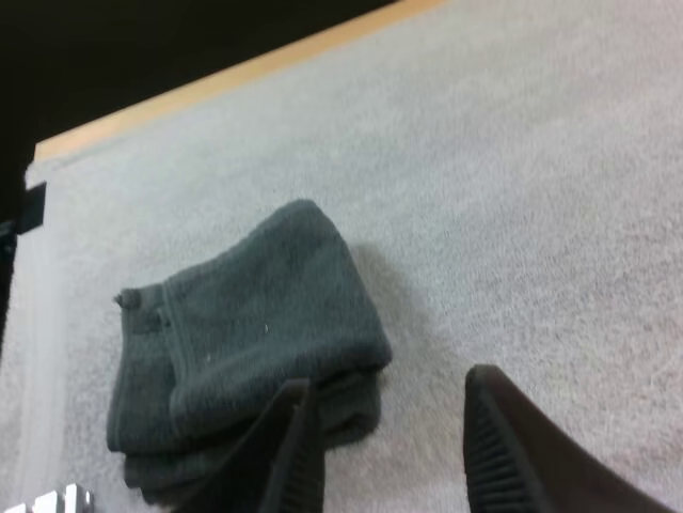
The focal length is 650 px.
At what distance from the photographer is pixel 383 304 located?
0.409m

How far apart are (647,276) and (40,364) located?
0.397m

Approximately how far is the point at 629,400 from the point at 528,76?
12.13 inches

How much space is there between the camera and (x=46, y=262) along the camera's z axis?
0.544 metres

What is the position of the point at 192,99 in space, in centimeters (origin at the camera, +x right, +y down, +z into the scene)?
(-16.8, -17.4, 67.7)

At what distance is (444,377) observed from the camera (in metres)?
0.358

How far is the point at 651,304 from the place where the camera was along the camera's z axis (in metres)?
0.353

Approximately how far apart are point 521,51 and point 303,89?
0.203 m

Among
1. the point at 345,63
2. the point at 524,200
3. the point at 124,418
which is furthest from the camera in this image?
the point at 345,63

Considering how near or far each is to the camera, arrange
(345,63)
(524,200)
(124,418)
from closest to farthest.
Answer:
(124,418) → (524,200) → (345,63)

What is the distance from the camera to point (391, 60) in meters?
0.616

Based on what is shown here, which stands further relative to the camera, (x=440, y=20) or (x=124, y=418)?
(x=440, y=20)

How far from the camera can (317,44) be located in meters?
0.681

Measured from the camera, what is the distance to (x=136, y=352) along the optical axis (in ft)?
1.198

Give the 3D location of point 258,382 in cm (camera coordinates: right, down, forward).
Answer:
(-4.7, 5.6, 32.0)

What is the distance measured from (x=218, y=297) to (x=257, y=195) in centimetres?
17.3

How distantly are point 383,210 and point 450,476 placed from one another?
0.213 metres

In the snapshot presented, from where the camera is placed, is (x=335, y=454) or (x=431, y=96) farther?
(x=431, y=96)

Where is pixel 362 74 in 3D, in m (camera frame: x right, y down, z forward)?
(0.007, -0.182, 0.614)

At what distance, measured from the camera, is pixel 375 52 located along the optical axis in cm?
63.4

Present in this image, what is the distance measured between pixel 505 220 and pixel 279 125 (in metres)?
0.256

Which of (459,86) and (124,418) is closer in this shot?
(124,418)

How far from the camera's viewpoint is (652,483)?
289 mm
